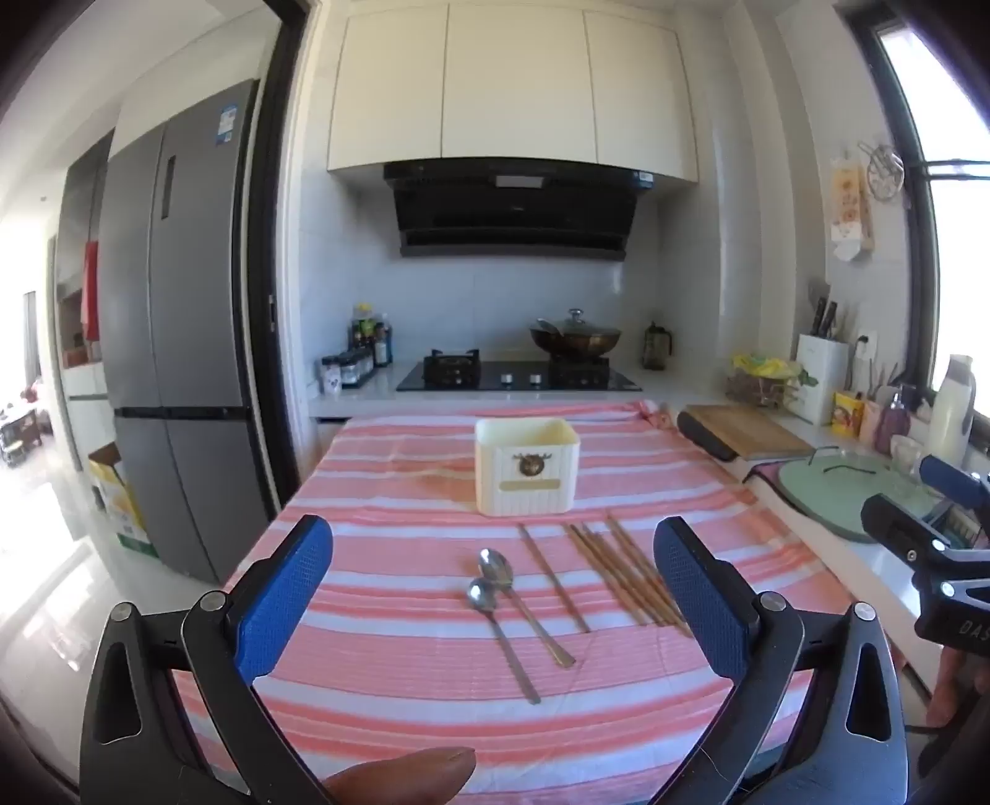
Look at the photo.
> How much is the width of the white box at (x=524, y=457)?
15.8 centimetres.
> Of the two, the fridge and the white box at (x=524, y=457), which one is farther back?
The fridge.
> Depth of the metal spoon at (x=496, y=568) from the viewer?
45.5 centimetres.
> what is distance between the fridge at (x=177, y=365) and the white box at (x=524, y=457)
113.2 centimetres.
